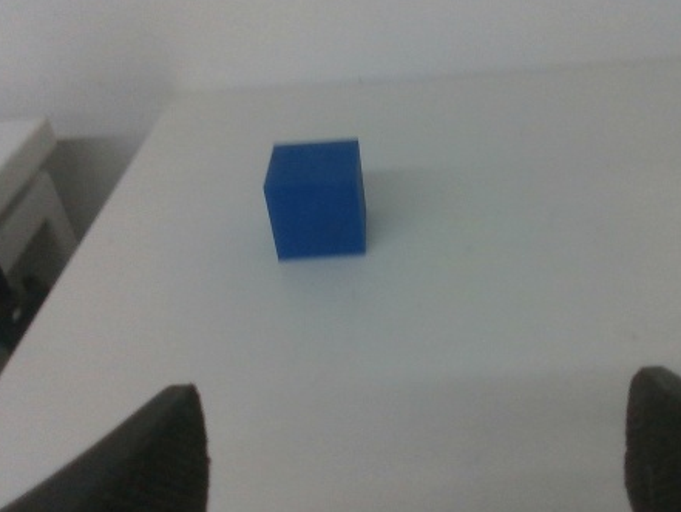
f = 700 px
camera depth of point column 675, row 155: 455 millimetres
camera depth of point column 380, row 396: 311 millimetres
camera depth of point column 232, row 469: 289 millimetres
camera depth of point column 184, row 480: 111 millimetres
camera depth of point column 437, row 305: 357 millimetres
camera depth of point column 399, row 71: 599 millimetres
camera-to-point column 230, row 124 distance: 577 millimetres
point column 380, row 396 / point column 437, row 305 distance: 68 millimetres
